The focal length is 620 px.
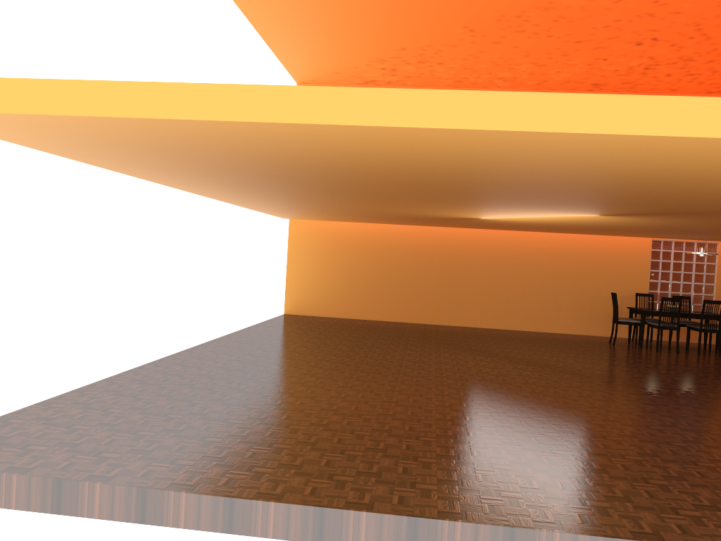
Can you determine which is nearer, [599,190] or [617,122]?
[617,122]

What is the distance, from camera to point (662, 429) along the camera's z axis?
4.58 m

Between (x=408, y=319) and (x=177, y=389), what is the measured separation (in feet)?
21.7

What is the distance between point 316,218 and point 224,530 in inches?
305

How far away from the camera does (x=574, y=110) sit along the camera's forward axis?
2.66 m

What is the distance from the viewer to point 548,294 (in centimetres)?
1086

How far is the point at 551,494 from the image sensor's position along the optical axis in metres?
3.13

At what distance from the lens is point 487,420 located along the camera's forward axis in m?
4.53

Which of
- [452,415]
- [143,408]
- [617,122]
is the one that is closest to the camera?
[617,122]

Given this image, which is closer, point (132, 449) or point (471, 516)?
point (471, 516)

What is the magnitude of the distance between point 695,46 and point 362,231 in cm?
575

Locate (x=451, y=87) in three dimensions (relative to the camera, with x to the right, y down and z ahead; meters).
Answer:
(1.60, -3.22, 10.99)

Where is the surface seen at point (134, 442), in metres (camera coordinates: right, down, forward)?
(-1.29, 0.98, 3.58)

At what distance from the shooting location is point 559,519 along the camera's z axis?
283 cm

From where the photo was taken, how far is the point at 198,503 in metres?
2.88

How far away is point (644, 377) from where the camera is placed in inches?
267

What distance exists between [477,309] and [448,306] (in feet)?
1.70

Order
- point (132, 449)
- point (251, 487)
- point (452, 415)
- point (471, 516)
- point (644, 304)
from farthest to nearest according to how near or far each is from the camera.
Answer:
point (644, 304)
point (452, 415)
point (132, 449)
point (251, 487)
point (471, 516)

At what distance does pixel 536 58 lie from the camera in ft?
30.1

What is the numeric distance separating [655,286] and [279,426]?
28.4 feet

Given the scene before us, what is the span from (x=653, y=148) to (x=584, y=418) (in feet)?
8.39

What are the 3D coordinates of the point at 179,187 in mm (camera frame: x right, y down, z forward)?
(-1789, -823, 6162)

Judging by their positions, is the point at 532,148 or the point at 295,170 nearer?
the point at 532,148
